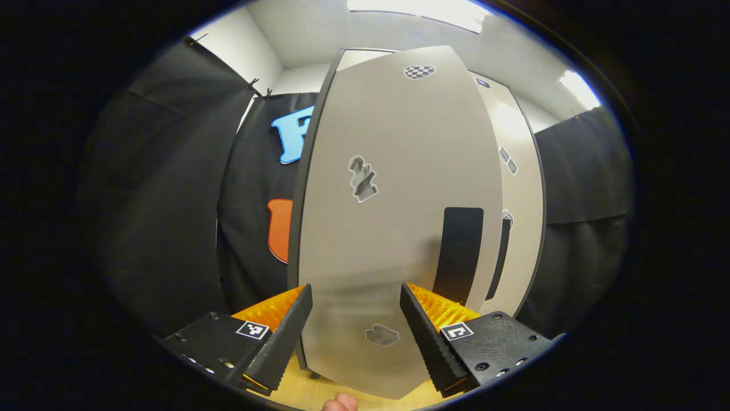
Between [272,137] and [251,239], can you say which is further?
[272,137]

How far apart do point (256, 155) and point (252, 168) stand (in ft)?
0.26

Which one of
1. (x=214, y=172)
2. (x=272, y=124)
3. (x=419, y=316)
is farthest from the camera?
(x=272, y=124)

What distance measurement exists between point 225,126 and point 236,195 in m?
0.39

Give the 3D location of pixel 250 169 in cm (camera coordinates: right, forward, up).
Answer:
(-52.6, 70.7, 20.4)

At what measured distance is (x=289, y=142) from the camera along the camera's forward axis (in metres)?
0.78

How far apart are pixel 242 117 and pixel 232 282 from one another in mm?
943

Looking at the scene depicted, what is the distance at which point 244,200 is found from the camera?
68.0 centimetres

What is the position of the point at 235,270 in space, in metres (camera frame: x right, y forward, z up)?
(-0.594, 0.642, -0.322)

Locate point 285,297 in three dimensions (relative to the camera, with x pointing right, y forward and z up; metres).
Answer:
(-0.060, 0.114, -0.077)

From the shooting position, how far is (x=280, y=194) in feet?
2.47

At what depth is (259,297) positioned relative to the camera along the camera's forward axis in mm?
651

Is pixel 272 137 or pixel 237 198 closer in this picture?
pixel 237 198

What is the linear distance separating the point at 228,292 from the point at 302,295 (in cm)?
84.6

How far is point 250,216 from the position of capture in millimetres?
685

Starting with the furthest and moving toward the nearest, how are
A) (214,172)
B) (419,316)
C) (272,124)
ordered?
(272,124)
(214,172)
(419,316)

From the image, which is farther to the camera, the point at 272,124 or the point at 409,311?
the point at 272,124

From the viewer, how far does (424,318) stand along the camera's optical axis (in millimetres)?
86

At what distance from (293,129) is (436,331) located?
3.179 ft

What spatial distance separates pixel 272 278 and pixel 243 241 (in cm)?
22.3

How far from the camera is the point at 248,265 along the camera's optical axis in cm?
65.2

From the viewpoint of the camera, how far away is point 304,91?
0.83m

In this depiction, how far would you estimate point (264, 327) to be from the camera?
0.212 ft
